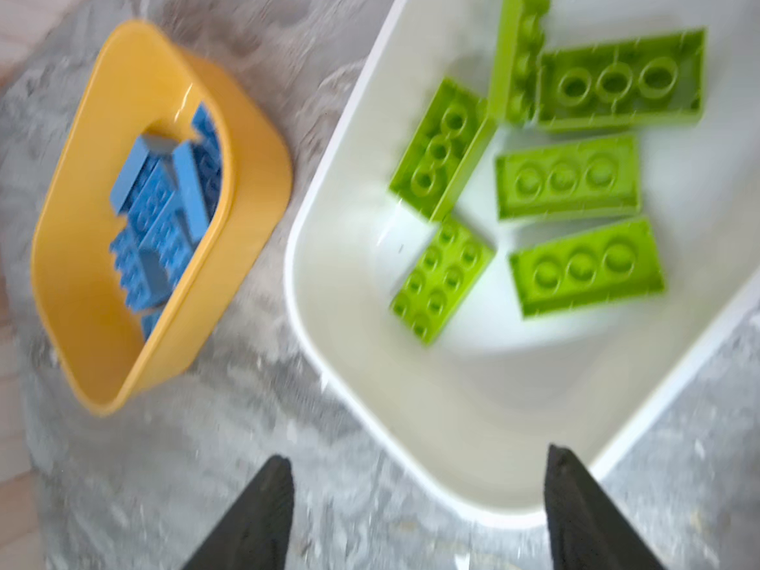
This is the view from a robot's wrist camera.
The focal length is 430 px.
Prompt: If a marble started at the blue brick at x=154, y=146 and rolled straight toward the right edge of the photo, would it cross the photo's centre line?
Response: Yes

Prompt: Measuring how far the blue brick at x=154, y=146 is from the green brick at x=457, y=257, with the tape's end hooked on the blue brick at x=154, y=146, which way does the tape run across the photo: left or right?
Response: Right

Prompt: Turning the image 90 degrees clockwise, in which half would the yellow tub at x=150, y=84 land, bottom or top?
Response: Top

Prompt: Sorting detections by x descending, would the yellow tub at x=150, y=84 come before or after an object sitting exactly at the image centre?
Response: After

